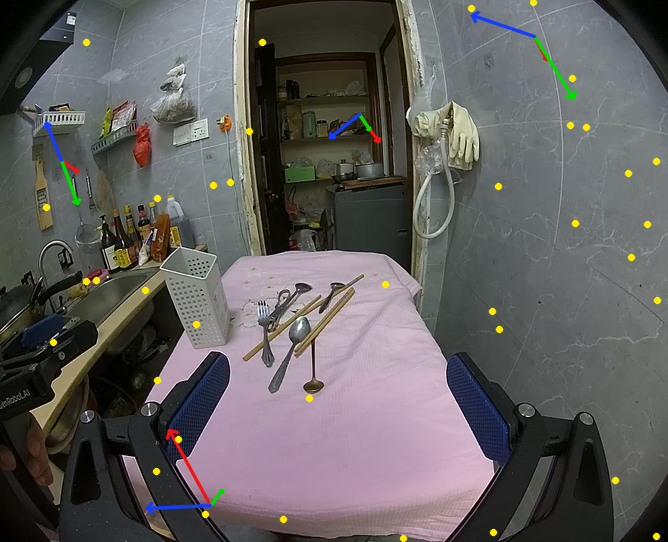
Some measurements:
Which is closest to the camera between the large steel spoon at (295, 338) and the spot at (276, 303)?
The large steel spoon at (295, 338)

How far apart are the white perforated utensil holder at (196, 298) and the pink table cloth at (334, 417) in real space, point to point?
Approximately 28.3 centimeters

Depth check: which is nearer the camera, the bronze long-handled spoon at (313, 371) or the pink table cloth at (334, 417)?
The pink table cloth

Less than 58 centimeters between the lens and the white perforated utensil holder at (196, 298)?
Yes

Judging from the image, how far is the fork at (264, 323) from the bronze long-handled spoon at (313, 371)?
Approximately 17.1 centimeters

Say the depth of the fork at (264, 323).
Approximately 48.9 centimeters

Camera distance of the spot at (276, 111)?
Approximately 153.6 centimeters

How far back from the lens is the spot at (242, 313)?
Approximately 52.2 centimeters

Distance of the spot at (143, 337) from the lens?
Approximately 86.0 centimeters

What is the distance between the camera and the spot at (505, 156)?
Approximately 55.1 centimeters

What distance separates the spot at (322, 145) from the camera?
Approximately 205.7 centimeters

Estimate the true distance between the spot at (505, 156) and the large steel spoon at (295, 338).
Approximately 72.5 centimeters

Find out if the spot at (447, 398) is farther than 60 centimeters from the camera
No

